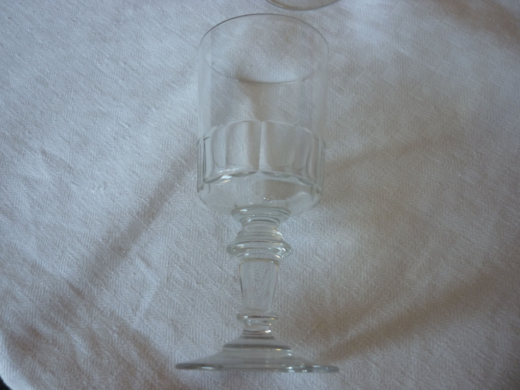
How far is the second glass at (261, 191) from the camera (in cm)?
21.8
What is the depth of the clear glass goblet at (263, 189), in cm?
21.8
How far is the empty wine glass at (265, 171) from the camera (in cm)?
21.8
